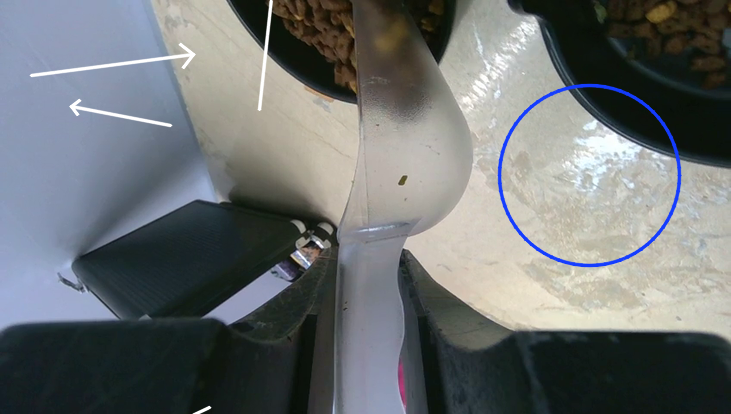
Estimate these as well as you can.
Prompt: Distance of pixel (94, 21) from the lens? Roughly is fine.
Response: about 0.32 m

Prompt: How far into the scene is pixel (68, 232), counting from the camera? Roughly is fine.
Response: about 0.47 m

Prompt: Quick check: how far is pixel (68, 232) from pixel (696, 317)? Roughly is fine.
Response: about 0.66 m

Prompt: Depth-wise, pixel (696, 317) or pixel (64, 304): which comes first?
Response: pixel (696, 317)

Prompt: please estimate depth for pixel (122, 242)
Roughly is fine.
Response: about 0.54 m

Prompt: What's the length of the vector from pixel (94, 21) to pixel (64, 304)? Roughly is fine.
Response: about 0.44 m

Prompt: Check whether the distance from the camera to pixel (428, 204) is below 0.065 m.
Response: no

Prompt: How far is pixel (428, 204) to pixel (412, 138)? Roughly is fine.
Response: about 0.02 m

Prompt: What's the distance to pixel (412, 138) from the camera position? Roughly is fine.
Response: about 0.11 m

